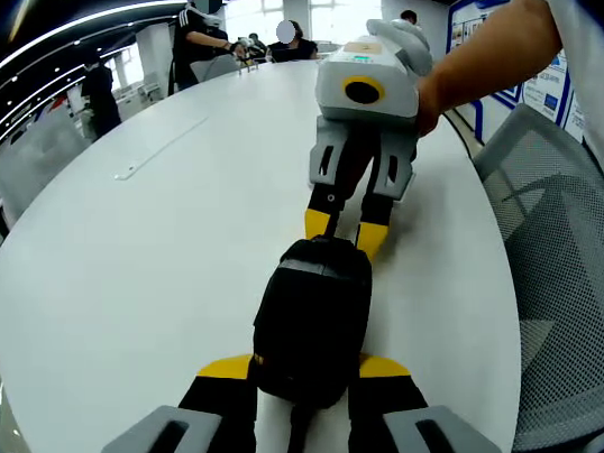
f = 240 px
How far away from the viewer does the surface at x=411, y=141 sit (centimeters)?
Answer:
approximately 17.3 centimeters
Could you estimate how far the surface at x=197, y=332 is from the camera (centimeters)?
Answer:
approximately 15.7 centimeters
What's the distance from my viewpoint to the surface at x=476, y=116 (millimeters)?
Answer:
approximately 2136 millimeters
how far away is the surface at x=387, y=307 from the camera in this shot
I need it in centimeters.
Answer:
approximately 16.5 centimeters
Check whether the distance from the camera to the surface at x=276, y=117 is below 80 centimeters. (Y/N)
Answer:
Y
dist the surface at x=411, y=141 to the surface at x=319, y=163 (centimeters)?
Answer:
approximately 7.9 centimeters
